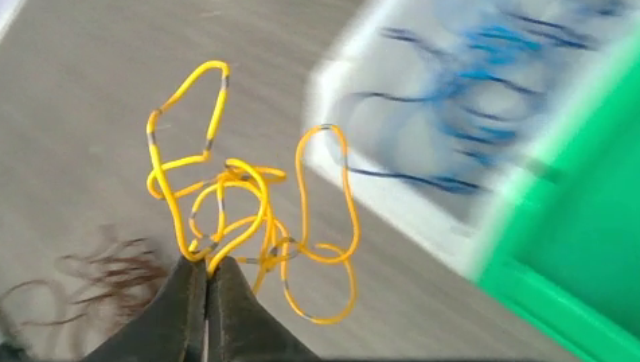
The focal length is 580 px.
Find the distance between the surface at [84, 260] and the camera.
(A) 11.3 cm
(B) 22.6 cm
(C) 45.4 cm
(C) 45.4 cm
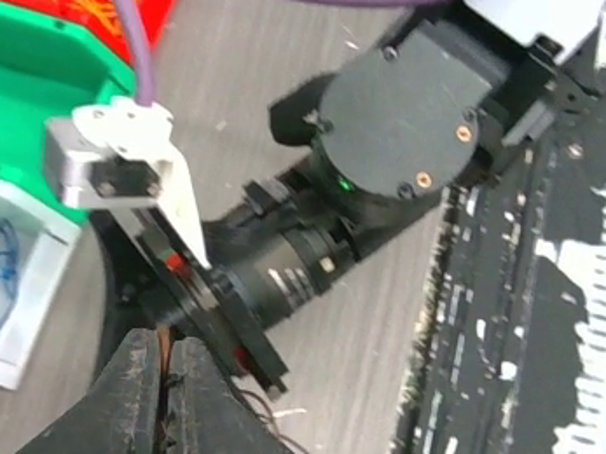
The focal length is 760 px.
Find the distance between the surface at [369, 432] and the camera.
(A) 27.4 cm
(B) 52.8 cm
(B) 52.8 cm
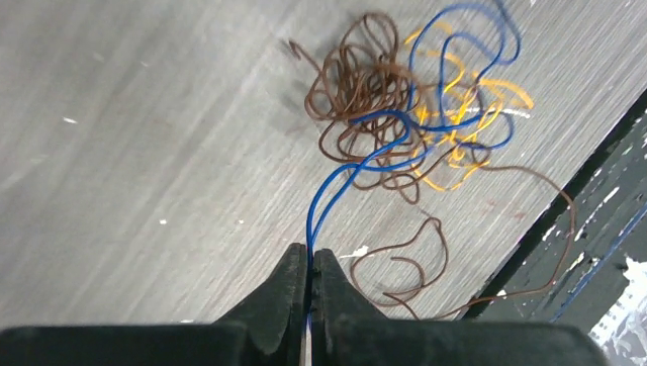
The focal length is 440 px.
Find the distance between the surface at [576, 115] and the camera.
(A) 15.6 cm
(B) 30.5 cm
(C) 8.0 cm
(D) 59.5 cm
(B) 30.5 cm
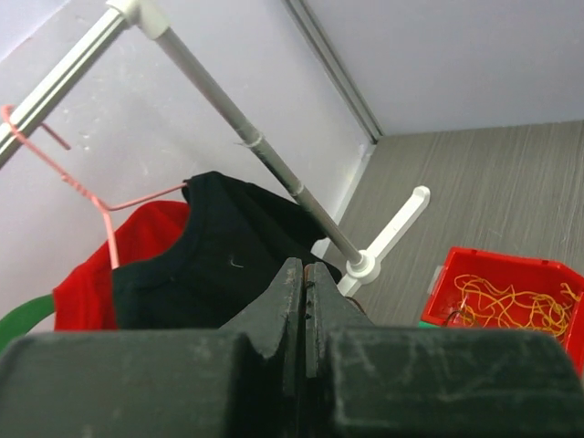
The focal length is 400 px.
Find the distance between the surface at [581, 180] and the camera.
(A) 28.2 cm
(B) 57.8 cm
(B) 57.8 cm
